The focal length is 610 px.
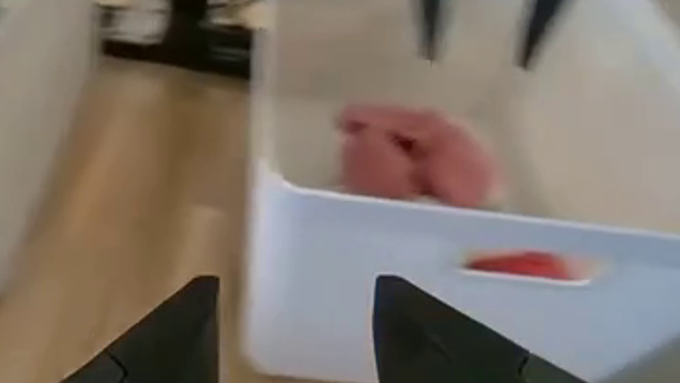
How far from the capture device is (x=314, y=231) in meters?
0.30

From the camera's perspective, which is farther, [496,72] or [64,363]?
[496,72]

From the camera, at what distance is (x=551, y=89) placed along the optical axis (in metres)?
0.60

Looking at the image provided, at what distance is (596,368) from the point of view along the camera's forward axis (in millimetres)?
434

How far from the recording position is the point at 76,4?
0.48 meters

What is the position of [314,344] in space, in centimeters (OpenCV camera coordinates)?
(-1.8, 10.1, 40.3)

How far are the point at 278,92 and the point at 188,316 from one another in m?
0.60

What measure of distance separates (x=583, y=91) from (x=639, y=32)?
6.9 centimetres

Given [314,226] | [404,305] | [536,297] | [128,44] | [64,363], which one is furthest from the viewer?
[128,44]

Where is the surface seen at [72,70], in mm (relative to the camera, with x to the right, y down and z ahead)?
(-241, -109, 518)

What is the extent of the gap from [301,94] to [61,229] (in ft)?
0.99

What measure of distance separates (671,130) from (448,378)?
44.0 centimetres

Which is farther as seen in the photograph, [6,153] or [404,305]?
[6,153]

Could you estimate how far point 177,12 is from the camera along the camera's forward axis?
2.091 ft

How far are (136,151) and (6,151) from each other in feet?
0.64

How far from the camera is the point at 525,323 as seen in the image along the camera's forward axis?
38.2cm

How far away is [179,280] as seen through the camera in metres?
0.48

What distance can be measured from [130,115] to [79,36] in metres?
0.11

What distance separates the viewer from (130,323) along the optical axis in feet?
1.46

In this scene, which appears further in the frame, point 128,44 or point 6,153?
point 128,44

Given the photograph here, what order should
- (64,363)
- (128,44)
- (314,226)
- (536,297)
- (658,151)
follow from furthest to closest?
(128,44) > (658,151) > (64,363) > (536,297) > (314,226)

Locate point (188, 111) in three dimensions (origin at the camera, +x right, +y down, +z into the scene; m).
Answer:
(-0.161, -0.084, 0.627)

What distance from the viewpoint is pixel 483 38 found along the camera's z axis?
638 millimetres
